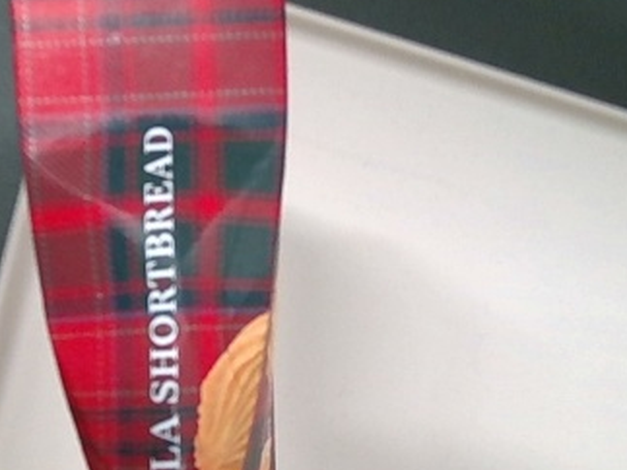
* **depth to the point at (575, 366):** 34 cm
* **the point at (261, 129) depth:** 10 cm
* **the point at (197, 284)/the point at (321, 24) closer to camera:** the point at (197, 284)
* **the point at (321, 24) to the point at (197, 284) dist:** 24 cm
